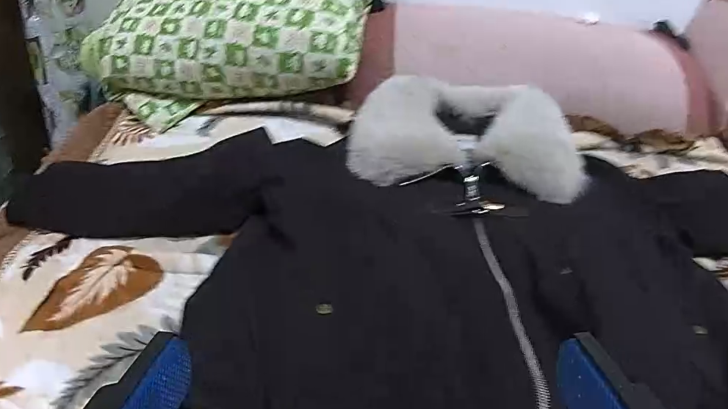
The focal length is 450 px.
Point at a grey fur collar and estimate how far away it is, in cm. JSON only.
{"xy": [400, 139], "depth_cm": 60.5}
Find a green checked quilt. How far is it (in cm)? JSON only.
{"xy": [241, 12], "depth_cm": 68.7}
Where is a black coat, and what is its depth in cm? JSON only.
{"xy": [355, 327], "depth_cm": 33.4}
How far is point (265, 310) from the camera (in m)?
0.342
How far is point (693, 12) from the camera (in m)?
0.930
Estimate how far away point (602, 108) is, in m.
0.776
